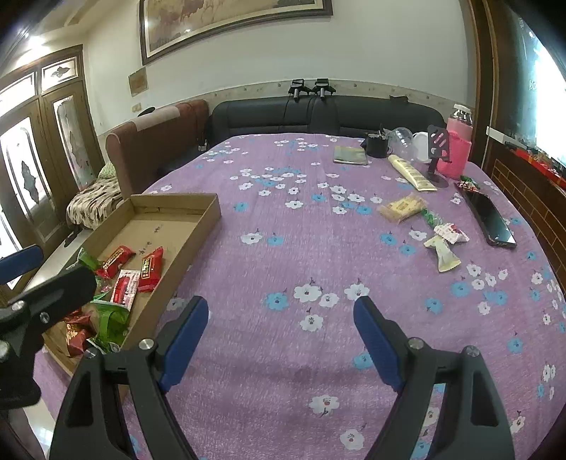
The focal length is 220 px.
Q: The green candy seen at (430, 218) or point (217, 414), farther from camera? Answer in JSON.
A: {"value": "green candy seen at (430, 218)"}
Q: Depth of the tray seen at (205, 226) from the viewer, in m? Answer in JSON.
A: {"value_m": 0.273}
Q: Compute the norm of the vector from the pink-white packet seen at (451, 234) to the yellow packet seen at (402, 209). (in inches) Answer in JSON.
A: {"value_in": 3.5}
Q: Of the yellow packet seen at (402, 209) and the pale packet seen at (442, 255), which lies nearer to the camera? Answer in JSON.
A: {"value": "pale packet"}
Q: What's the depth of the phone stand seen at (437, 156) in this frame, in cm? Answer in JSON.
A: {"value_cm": 35.0}
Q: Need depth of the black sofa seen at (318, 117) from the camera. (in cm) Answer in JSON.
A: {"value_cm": 125.5}
